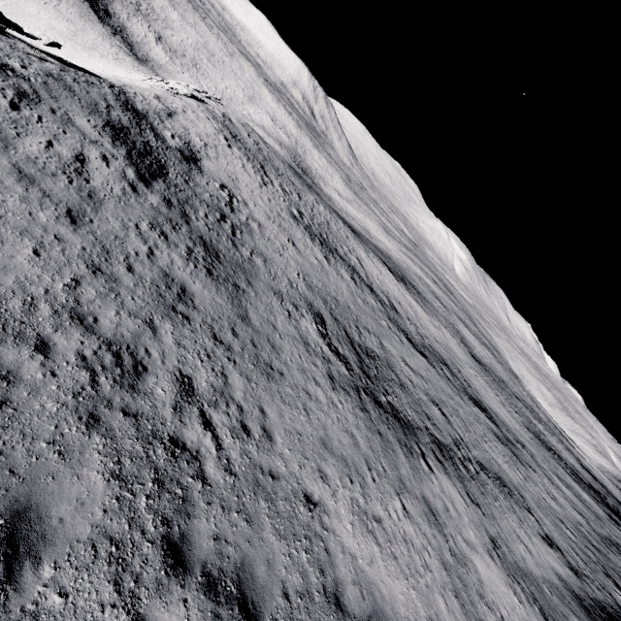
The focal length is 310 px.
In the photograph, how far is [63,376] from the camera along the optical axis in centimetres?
670

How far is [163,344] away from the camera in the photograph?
916cm

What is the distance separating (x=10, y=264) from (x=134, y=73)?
195ft

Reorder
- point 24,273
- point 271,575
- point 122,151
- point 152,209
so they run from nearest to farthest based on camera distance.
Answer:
1. point 271,575
2. point 24,273
3. point 152,209
4. point 122,151

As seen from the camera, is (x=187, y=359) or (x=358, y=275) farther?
(x=358, y=275)

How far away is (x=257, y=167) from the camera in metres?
30.8

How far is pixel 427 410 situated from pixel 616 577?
715 inches

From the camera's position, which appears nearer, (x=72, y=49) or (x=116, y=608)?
(x=116, y=608)

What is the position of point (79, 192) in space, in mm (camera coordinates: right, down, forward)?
(-8245, -4200, 11062)

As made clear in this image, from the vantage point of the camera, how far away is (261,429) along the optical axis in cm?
942

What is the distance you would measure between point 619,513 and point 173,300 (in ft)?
199

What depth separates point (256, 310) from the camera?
14203 mm

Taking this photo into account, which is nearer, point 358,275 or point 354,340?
point 354,340

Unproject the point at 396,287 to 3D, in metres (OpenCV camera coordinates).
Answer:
(11.62, -3.09, 42.03)

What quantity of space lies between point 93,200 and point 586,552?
3516 centimetres

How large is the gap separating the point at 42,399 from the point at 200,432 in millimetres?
3380

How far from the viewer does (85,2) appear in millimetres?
60719

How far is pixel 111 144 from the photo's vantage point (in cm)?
1460

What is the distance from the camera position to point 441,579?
33.6ft

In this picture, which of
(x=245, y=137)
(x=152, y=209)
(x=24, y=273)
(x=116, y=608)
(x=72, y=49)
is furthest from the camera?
(x=72, y=49)

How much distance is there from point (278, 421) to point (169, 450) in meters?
3.76

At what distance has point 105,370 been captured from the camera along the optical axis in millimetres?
7453

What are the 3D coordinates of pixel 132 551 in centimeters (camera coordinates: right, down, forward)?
(-312, 422, 543)
